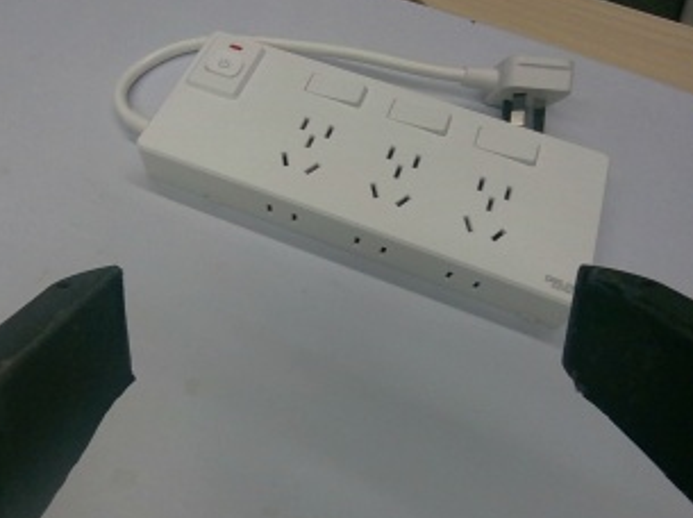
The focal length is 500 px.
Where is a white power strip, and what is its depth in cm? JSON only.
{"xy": [376, 182], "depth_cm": 22.7}
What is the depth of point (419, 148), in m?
0.23
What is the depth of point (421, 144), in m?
0.24
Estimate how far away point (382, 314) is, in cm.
22.5
